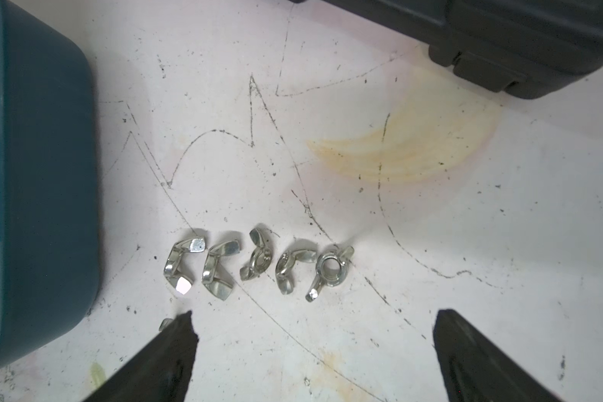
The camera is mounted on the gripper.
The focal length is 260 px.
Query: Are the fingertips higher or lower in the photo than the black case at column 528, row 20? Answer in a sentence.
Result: The fingertips are lower in the photo.
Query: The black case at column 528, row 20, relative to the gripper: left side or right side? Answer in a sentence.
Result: To line up with the black case at column 528, row 20, the gripper must shift right.
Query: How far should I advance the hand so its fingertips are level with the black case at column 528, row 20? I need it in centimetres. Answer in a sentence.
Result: Along where the gripper points, the separation between its tips and the black case at column 528, row 20 is 6.0 cm.
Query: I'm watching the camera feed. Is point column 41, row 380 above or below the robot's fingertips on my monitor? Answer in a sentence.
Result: In the picture, point column 41, row 380 is below the robot's fingertips.
